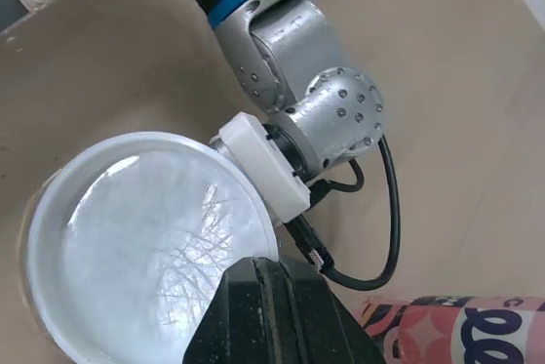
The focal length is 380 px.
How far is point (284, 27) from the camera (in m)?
0.219
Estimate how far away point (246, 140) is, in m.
0.152
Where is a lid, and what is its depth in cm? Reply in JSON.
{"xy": [140, 225], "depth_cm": 10.9}
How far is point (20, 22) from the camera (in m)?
0.239
